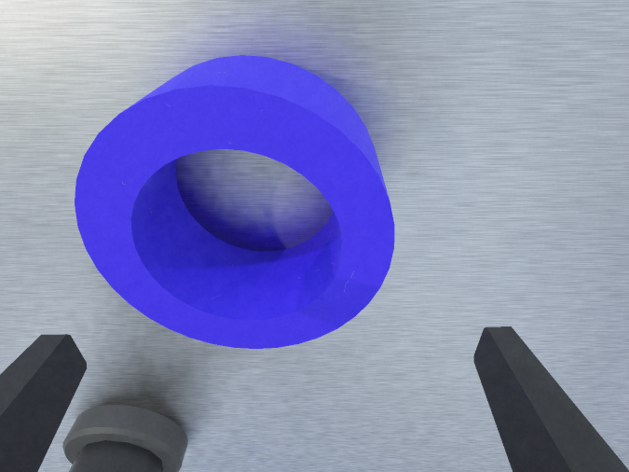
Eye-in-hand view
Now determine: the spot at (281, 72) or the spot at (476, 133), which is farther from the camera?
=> the spot at (476, 133)
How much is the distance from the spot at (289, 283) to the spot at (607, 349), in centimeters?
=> 21.4 cm
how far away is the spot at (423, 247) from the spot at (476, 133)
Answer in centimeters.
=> 6.2 cm
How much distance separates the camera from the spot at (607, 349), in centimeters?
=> 23.7 cm
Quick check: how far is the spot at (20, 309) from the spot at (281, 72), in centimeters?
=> 21.7 cm
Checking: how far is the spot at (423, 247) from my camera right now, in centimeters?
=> 19.5 cm
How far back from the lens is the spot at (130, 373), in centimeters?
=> 26.2 cm
